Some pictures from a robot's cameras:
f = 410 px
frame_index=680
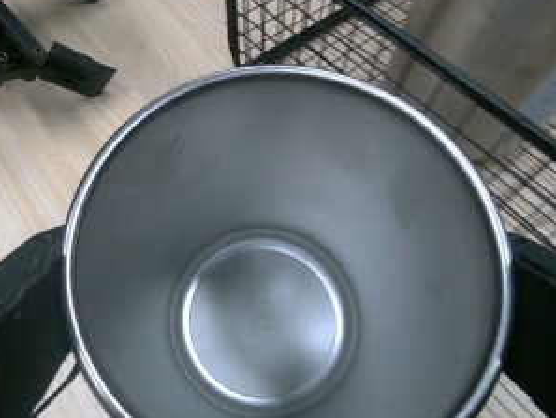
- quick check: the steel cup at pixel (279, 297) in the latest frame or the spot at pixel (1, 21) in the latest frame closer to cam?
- The steel cup at pixel (279, 297) in the latest frame
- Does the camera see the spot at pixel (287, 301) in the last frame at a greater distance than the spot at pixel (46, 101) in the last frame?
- Nope
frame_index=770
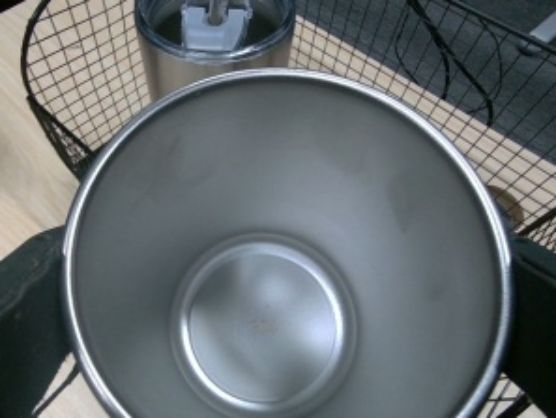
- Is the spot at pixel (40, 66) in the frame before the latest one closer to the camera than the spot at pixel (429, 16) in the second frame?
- Yep
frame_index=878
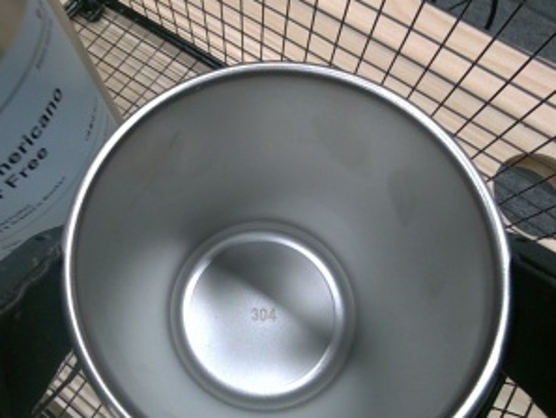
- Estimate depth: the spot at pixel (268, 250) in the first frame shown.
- ~12.2 cm
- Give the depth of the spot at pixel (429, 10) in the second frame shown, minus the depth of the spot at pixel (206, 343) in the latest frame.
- 150.9 cm
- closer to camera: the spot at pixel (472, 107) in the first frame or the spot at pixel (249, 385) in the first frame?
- The spot at pixel (249, 385) in the first frame
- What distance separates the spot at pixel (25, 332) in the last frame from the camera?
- ~6.1 cm
